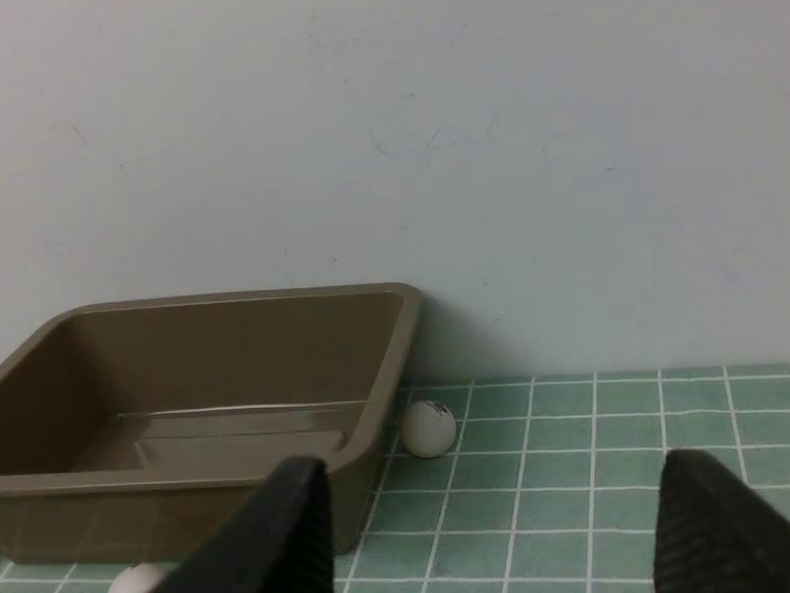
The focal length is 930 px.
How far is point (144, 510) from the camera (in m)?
0.550
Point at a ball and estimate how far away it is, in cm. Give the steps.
Position in the image: (428, 426)
Edges: (428, 400), (428, 457)
Span in pixels = 457 - 400 = 57 px
Physical span ~ 3.9 cm
Depth = focal length * physical span / span in pixels = 930 * 3.9 / 57 = 63.6 cm
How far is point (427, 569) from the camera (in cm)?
56.2
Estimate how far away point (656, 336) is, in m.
0.703
